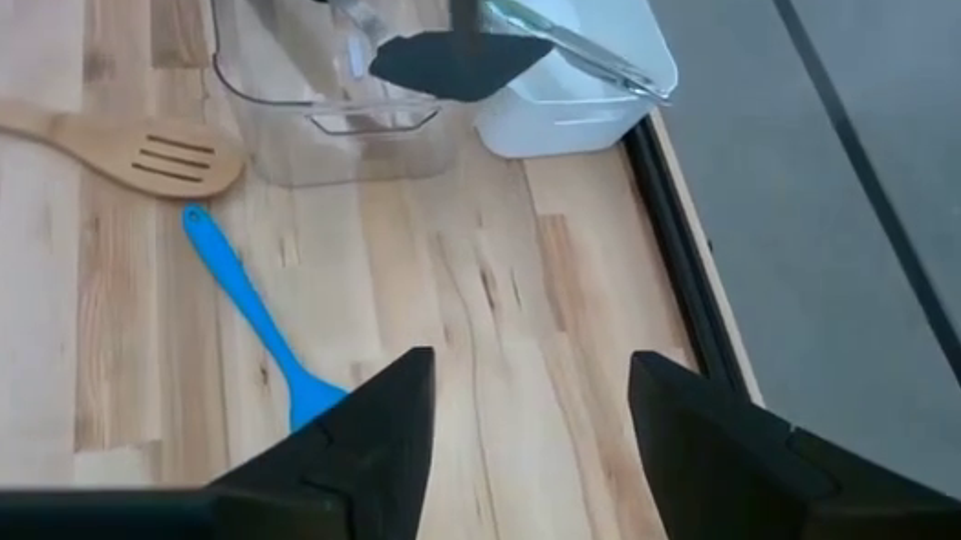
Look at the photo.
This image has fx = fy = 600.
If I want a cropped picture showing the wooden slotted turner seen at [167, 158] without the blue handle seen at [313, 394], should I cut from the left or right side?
right
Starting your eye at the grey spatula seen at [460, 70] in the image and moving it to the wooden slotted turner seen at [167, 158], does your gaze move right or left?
left
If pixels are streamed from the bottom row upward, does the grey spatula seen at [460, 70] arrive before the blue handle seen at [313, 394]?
no
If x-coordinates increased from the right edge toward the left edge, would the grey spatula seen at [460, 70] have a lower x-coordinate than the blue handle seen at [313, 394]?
yes
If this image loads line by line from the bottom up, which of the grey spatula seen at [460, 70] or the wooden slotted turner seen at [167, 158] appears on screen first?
the wooden slotted turner
